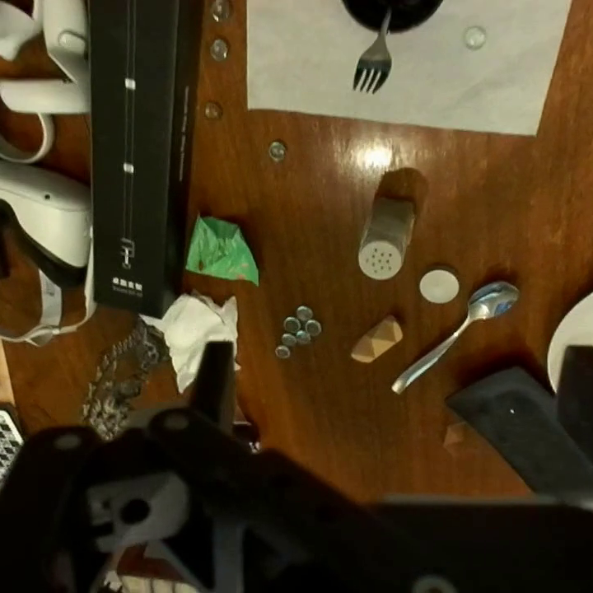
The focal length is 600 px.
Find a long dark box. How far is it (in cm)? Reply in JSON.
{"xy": [145, 31], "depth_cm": 53.4}
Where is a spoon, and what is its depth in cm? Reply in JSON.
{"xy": [496, 295], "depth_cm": 63.7}
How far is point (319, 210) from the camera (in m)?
0.655
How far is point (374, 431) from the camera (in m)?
0.807
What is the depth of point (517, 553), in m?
0.085
